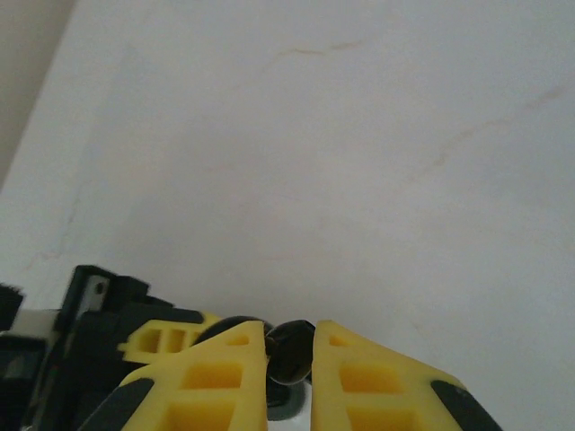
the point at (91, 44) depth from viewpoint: 45.2 centimeters.
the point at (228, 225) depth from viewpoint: 27.7 centimeters.
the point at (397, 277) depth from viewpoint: 20.6 centimeters.
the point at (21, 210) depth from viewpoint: 45.5 centimeters.
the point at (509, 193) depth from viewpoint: 18.6 centimeters.
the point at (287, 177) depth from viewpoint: 25.9 centimeters.
